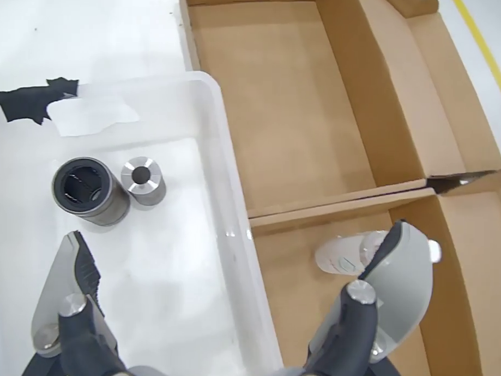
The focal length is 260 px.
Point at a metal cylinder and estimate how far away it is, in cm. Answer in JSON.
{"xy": [85, 188], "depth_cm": 25.3}
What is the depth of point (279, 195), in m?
0.312
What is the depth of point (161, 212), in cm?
29.6
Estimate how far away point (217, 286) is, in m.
0.288
